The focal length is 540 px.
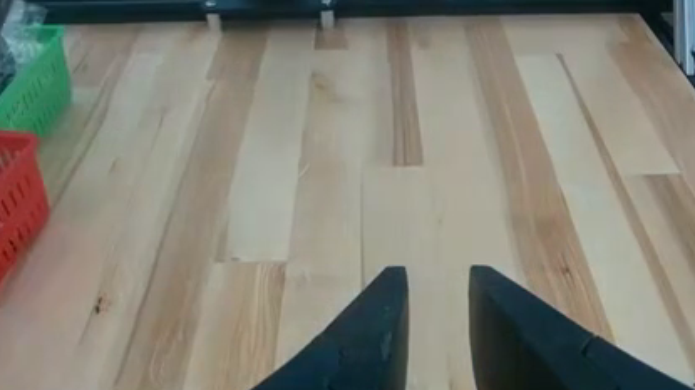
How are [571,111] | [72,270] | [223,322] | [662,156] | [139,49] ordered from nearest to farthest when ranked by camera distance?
1. [223,322]
2. [72,270]
3. [662,156]
4. [571,111]
5. [139,49]

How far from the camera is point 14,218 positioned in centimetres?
32.8

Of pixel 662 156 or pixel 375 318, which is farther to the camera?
pixel 662 156

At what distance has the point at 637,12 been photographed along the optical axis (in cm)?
50.6

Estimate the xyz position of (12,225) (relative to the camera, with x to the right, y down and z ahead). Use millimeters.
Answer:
(-192, 17, 328)

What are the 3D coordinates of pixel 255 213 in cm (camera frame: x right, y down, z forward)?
(-5.8, 1.2, 35.4)

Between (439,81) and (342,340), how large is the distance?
397mm

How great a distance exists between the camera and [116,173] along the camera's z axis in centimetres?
39.0

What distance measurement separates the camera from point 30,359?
29.2 centimetres

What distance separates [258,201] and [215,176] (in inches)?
1.65

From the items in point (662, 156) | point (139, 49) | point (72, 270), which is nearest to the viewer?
point (72, 270)

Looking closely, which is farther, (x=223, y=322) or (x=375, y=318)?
(x=223, y=322)

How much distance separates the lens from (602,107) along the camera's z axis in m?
0.41

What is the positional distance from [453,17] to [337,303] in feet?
1.10

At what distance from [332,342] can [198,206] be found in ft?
1.00

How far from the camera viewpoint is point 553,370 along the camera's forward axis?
0.206ft

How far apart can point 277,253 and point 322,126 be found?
123 mm

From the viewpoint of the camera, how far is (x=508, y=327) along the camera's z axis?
0.08 m

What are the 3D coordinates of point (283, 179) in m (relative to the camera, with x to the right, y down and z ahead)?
(-0.042, -0.010, 0.374)

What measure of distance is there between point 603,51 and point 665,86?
66 millimetres

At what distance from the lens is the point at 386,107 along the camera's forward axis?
423mm

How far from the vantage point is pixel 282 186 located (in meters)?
0.37

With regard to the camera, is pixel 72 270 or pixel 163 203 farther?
pixel 163 203
